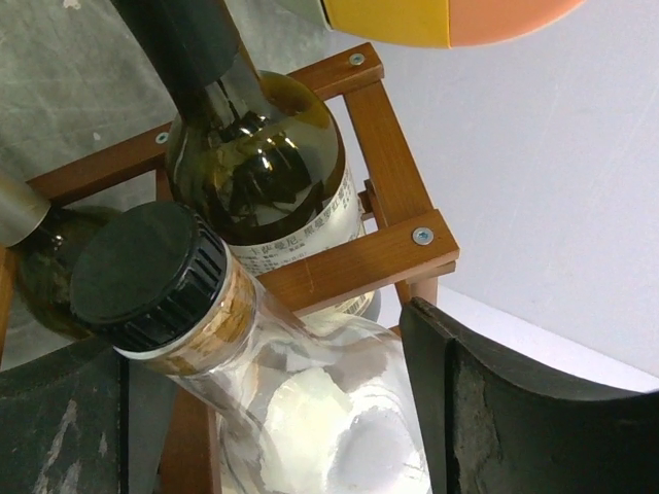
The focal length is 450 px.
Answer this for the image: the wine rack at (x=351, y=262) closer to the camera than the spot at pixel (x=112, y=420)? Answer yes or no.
No.

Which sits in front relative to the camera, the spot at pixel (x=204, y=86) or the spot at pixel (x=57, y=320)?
The spot at pixel (x=204, y=86).

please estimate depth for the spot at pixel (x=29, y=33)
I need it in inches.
8.8 inches.

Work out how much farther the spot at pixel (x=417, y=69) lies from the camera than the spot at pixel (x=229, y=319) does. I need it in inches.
13.7 inches.

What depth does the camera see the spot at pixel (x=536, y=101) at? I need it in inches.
15.6 inches.

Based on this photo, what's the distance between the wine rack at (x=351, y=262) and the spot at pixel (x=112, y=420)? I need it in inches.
3.9 inches.

